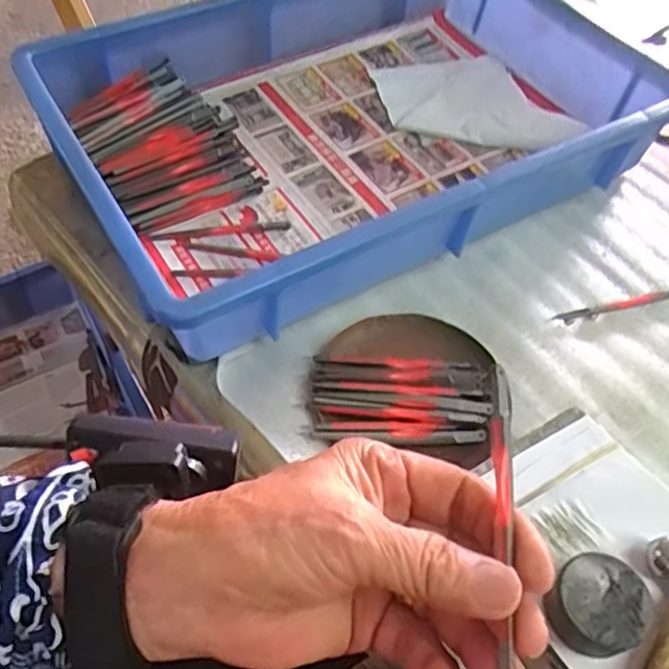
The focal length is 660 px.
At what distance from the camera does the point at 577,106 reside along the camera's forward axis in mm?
578

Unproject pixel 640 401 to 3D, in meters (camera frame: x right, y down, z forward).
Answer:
(0.190, 0.042, 0.427)

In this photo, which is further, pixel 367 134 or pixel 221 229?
pixel 367 134

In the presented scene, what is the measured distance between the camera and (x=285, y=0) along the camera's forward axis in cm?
54.1

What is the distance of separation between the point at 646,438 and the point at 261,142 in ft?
1.163

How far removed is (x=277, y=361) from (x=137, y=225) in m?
0.151

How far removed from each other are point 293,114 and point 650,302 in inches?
12.41

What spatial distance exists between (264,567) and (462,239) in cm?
30.8

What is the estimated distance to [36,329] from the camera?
29.95 inches

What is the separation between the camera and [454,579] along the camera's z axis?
0.210 m

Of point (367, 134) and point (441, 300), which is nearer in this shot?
point (441, 300)

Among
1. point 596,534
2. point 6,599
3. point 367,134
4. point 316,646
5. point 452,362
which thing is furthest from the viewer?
point 367,134

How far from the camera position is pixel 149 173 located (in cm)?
47.5

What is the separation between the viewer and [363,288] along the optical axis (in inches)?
17.80

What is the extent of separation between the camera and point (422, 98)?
570mm

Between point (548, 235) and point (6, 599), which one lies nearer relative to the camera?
point (6, 599)

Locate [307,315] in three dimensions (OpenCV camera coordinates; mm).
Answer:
(-19, -13, 440)

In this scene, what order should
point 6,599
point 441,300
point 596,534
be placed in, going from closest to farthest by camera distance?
point 6,599 → point 596,534 → point 441,300

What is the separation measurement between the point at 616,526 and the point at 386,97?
40.6cm

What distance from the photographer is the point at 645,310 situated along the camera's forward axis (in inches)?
18.46

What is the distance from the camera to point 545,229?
0.506m

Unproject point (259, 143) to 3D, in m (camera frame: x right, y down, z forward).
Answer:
(-0.062, -0.156, 0.534)

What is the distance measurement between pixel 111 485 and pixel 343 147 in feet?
1.240
